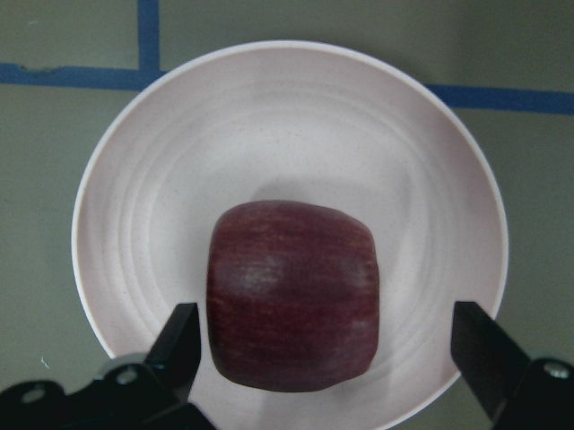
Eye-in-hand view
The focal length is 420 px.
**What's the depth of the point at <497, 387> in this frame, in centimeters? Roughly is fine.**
I'd estimate 11 cm.

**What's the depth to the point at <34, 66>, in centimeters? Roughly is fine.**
I'd say 20 cm.

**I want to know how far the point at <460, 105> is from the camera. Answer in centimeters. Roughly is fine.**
Looks like 19 cm.

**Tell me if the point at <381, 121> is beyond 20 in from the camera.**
No

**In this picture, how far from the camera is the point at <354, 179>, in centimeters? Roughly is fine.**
The depth is 20 cm.

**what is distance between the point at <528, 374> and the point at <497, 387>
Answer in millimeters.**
roughly 13 mm

